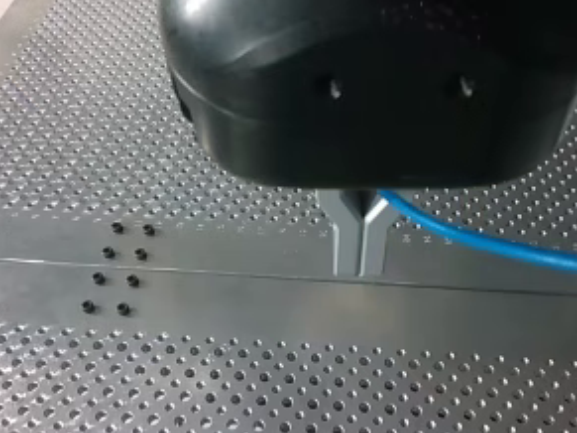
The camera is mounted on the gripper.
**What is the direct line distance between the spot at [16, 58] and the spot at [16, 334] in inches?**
Roughly 16.2 in

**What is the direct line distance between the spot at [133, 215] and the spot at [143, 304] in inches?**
Roughly 4.2 in

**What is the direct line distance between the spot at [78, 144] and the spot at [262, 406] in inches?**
Roughly 14.5 in

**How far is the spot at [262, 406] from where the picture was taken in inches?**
Roughly 18.1 in

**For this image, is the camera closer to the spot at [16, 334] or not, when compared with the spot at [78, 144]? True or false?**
True

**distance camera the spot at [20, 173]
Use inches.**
Roughly 25.1 in

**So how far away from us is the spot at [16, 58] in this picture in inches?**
Roughly 30.5 in

